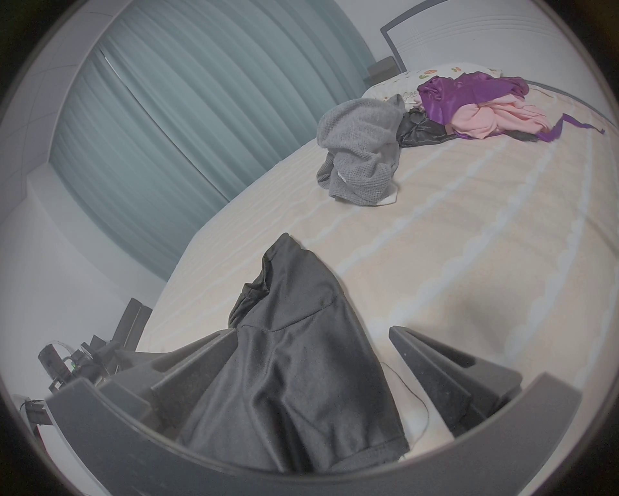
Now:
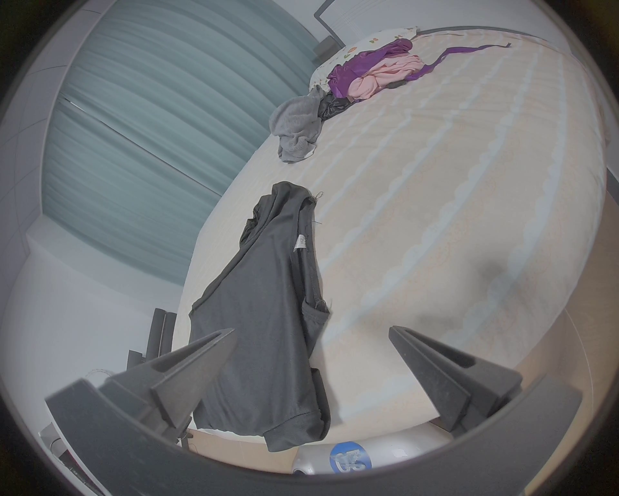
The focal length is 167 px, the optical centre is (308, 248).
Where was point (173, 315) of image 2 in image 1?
[148, 310]
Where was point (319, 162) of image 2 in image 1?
[421, 234]
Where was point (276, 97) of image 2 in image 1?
[317, 108]
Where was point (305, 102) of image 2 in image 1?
[384, 110]
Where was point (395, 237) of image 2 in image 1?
out of view
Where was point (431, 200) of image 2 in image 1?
out of view
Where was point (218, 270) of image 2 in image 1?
[189, 333]
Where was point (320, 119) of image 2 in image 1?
[398, 144]
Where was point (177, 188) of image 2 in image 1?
[183, 179]
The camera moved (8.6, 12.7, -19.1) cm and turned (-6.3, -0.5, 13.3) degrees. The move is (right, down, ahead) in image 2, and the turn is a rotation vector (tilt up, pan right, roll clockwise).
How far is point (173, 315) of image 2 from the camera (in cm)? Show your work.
Same point in image 1: (148, 310)
Lens distortion: too large to triangulate
Depth ~ 177.8 cm
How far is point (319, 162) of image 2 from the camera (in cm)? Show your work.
Same point in image 1: (421, 234)
Lens distortion: too large to triangulate
Depth ~ 33.7 cm
